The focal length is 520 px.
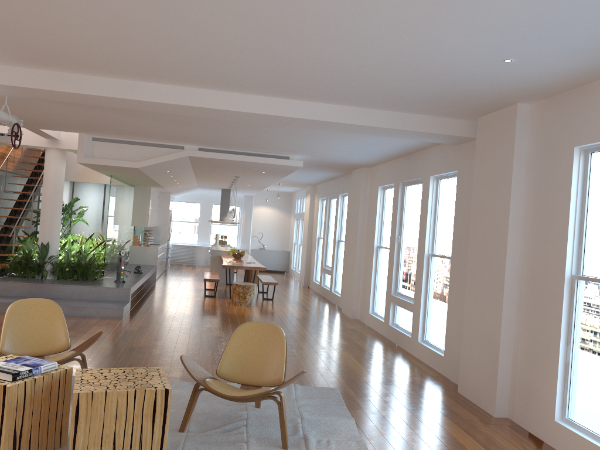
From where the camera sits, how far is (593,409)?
3.74m

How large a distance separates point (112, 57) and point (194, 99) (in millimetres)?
931

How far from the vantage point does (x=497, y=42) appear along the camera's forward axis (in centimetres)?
326

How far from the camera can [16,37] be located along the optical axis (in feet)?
12.6

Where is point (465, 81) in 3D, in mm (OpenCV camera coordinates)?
(1305, -1134, 4095)

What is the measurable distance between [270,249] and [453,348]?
12.3 meters

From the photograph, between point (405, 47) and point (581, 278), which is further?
point (581, 278)

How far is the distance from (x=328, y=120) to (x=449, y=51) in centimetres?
185

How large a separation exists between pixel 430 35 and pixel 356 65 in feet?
2.62

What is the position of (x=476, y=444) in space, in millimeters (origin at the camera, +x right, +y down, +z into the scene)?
(1347, 1674, 3963)

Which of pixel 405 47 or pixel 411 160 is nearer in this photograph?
pixel 405 47

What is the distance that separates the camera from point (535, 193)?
4.48 m

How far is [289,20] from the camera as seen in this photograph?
3152mm

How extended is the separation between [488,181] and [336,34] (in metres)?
2.45

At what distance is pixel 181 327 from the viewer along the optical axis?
24.4ft

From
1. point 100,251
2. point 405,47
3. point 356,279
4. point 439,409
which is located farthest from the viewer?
point 100,251

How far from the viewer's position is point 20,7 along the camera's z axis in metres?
3.28

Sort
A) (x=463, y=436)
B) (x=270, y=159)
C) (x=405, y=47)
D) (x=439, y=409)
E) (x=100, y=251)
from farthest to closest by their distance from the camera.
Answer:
1. (x=100, y=251)
2. (x=270, y=159)
3. (x=439, y=409)
4. (x=463, y=436)
5. (x=405, y=47)

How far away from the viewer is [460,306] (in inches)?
222

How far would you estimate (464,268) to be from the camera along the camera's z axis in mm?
5589

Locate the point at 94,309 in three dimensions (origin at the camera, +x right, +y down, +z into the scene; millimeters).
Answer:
(-3047, 1256, 7708)

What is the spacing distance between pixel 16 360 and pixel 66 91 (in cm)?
256

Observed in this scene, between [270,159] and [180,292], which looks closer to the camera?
[270,159]
